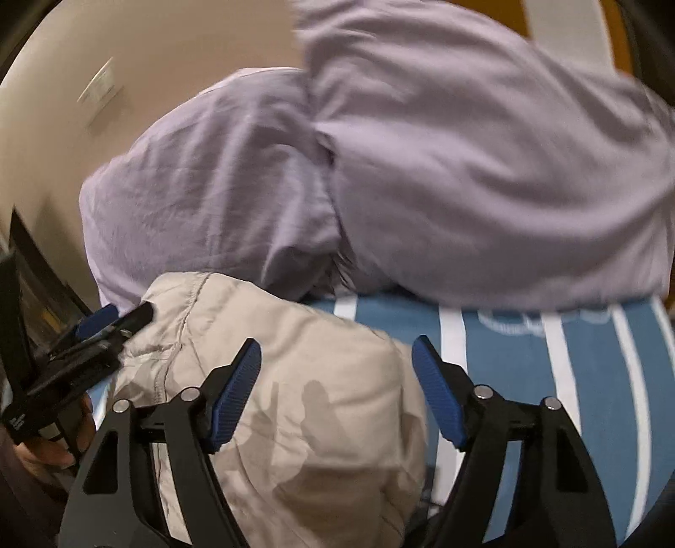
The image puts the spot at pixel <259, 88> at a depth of 23 centimetres.
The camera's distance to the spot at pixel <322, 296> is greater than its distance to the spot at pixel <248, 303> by 16 centimetres.
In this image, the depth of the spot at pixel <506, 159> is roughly 17 centimetres.
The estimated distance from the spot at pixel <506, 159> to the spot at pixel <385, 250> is 15 centimetres.
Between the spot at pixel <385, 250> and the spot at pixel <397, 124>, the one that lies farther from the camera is the spot at pixel <385, 250>.
